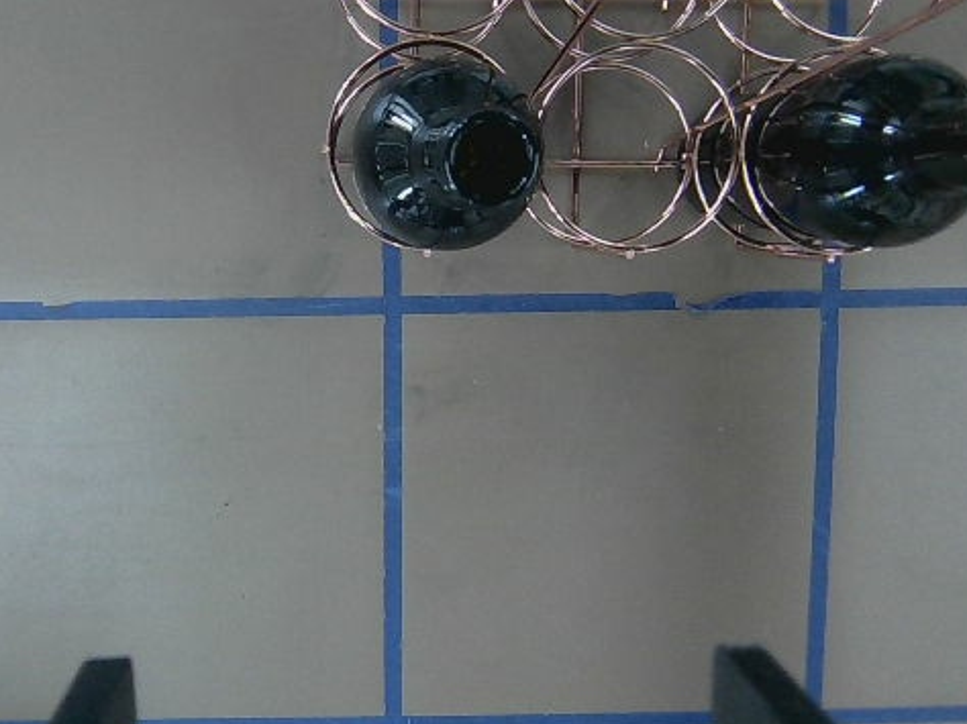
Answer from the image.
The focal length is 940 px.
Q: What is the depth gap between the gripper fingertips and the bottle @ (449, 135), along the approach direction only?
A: 0.102 m
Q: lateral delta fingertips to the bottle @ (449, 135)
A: Right by 0.015 m
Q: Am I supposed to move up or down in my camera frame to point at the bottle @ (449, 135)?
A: Up
